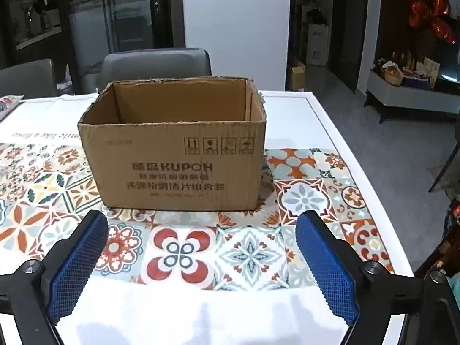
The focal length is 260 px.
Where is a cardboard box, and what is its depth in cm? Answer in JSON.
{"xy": [182, 143], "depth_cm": 30.6}
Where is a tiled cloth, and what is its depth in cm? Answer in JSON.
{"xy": [44, 191], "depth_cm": 41.8}
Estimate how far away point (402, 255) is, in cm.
26.2
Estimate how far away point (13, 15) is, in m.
2.106
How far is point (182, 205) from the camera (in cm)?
36.9
